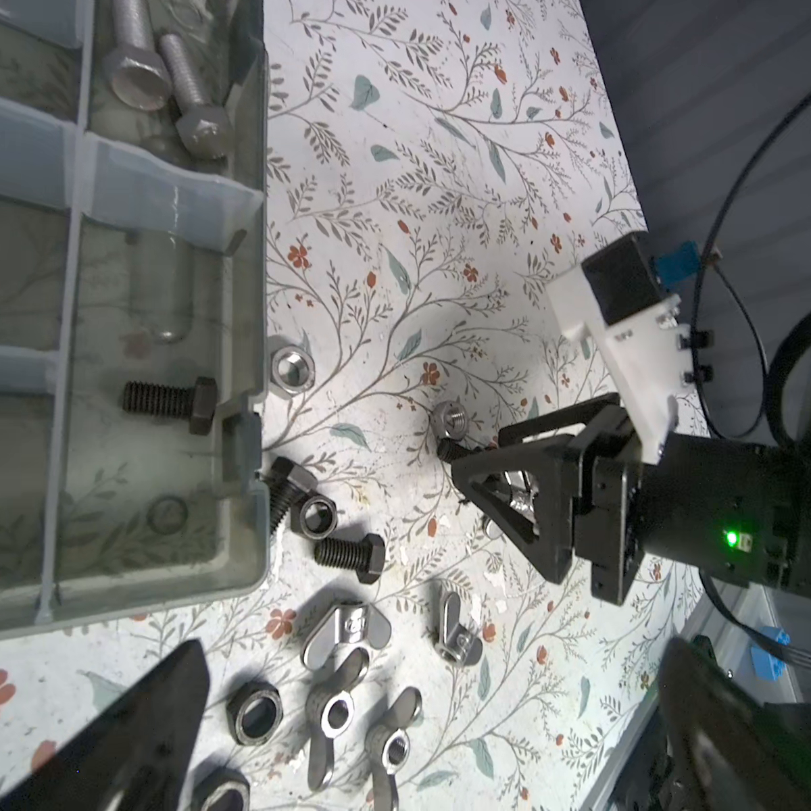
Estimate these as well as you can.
On the horizontal axis of the image, the gripper is positioned relative to the grey-green organiser box at pixel [19, 255] on the right.
The vertical direction in the picture that takes the black screw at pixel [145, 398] to the grey-green organiser box at pixel [19, 255] is up.
Increasing the gripper's distance from the black screw requires a lateral move to the right.
